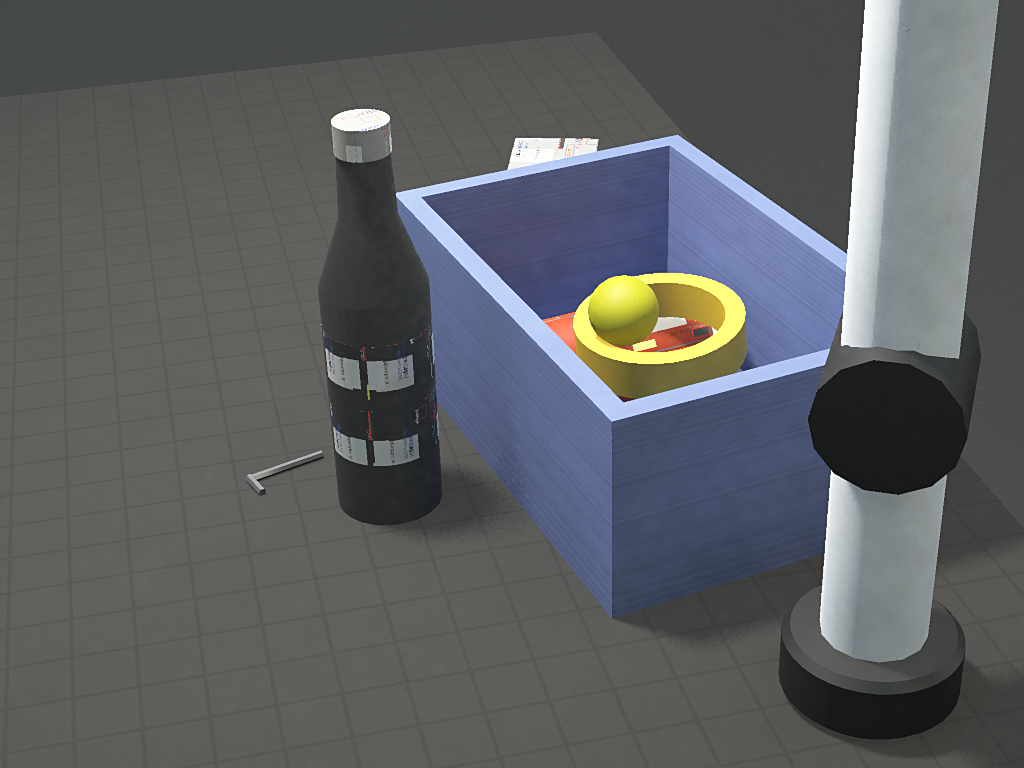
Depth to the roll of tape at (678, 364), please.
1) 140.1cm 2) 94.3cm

2

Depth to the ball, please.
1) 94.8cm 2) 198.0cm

1

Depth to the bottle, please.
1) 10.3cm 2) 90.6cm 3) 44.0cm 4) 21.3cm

2

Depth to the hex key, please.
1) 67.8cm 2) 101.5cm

2

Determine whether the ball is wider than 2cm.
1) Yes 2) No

1

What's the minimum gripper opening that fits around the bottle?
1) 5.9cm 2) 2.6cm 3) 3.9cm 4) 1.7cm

1

